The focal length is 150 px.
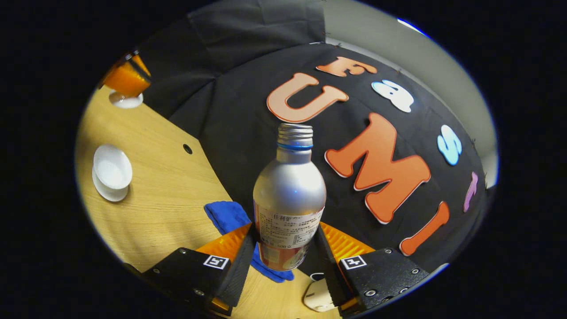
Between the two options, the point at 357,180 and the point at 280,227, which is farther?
the point at 357,180

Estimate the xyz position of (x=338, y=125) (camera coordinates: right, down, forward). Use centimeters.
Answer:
(19.6, -15.8, 47.7)

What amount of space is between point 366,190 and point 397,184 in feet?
0.406

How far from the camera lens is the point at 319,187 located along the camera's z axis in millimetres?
100

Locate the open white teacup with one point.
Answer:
(113, 167)

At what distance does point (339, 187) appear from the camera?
422mm

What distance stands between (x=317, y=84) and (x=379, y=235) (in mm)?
744

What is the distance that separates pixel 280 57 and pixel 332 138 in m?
0.698

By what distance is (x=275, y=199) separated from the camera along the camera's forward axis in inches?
3.63

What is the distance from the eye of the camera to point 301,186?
9.3cm

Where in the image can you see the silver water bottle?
[290,195]

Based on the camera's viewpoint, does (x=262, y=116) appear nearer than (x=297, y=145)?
No

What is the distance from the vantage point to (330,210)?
41.3 centimetres

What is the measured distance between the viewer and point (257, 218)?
0.107 m

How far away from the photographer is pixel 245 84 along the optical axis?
61.6 centimetres

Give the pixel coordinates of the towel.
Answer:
(228, 215)

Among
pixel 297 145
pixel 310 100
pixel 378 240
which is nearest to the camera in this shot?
pixel 297 145

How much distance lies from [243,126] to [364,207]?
0.568 m

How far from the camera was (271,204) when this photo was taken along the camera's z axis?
9.3cm

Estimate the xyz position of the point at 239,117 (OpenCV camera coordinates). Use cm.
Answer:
(-19.9, -23.2, 57.2)
